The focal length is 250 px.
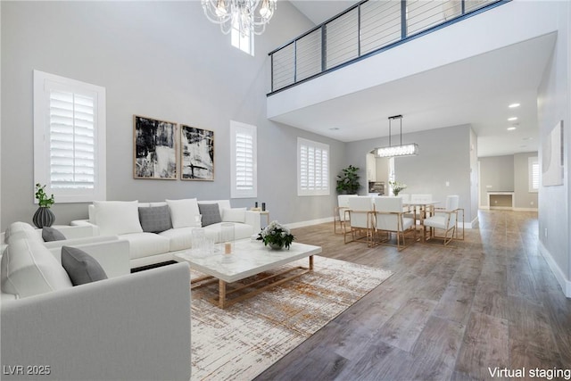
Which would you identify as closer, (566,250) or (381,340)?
(381,340)

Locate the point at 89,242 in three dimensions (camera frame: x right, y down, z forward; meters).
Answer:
(-1.55, 0.41, 1.97)

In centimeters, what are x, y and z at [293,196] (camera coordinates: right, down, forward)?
(21, 17, 682)

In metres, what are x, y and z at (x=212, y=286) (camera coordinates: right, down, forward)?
(-0.79, 1.05, 2.70)

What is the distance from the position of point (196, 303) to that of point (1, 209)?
2678 mm

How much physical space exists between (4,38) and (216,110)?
2858 millimetres

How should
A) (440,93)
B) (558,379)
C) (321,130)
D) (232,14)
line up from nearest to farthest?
(558,379) → (232,14) → (440,93) → (321,130)

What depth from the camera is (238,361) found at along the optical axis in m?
1.53

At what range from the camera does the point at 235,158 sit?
5.36 meters

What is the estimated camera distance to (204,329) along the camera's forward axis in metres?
1.88

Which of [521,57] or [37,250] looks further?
[521,57]

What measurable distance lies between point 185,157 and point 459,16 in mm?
4685

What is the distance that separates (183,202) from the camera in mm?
4082

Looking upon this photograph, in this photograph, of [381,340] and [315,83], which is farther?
[315,83]

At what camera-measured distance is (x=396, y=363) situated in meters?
1.51

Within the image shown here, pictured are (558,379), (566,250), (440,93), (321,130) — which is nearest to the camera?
(558,379)

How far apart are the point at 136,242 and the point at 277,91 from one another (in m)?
4.42

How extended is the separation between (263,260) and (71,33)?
13.2 feet

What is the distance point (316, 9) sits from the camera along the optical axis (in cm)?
725

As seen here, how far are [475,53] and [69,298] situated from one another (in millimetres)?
4546

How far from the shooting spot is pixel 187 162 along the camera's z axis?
15.0 feet

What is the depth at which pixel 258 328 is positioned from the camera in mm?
1890

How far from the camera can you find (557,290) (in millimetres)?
2547
